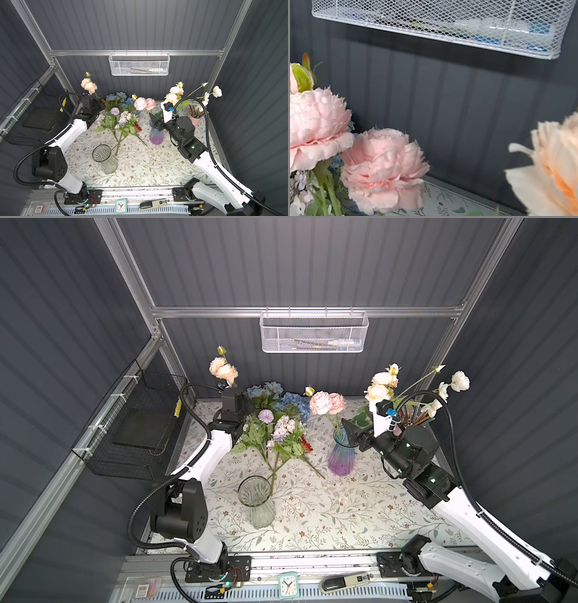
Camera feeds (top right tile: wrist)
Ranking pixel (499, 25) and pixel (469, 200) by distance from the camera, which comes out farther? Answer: pixel (469, 200)
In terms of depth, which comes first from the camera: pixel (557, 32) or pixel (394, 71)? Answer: pixel (557, 32)
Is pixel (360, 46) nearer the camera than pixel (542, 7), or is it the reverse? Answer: pixel (542, 7)
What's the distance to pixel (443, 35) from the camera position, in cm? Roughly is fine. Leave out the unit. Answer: 41
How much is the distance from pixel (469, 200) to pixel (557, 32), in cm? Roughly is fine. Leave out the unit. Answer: 39
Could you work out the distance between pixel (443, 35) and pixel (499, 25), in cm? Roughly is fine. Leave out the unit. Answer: 8
